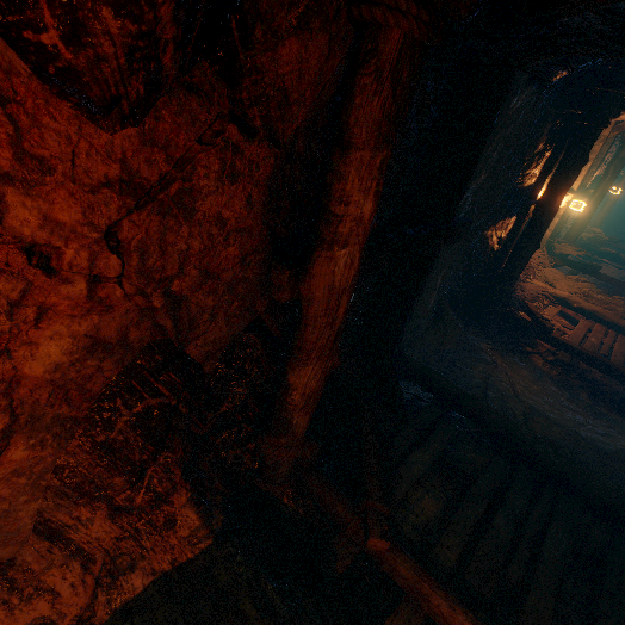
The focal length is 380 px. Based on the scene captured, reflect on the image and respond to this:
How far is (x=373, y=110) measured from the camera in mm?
1967

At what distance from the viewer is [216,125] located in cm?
216

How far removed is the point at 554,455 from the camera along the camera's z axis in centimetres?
472

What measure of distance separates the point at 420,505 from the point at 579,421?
3518 millimetres

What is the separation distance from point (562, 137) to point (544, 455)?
5607 mm

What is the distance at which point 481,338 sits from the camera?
788 cm

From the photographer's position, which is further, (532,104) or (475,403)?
(532,104)

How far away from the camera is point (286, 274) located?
102 inches

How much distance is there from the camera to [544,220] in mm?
6959

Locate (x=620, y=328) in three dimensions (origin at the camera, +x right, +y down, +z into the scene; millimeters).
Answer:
(7077, 376, 8969)

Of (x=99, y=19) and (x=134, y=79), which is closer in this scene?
(x=99, y=19)

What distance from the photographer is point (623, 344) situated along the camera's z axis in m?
8.57

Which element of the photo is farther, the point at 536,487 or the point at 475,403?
the point at 475,403

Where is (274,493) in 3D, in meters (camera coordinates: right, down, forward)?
(-0.36, 1.73, 3.61)

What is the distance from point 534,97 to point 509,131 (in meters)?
0.61

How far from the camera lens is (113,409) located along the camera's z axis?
2.63 metres

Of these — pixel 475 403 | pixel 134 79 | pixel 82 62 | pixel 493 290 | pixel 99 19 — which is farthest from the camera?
pixel 493 290

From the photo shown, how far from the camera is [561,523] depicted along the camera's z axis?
4.22 metres

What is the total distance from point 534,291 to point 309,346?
7396 millimetres

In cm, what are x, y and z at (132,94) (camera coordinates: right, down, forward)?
(-82, -100, 174)

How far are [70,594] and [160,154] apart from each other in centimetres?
317

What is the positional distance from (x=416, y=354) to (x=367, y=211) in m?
5.22

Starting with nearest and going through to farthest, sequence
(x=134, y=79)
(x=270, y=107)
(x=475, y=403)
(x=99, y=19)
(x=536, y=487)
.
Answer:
(x=99, y=19)
(x=134, y=79)
(x=270, y=107)
(x=536, y=487)
(x=475, y=403)
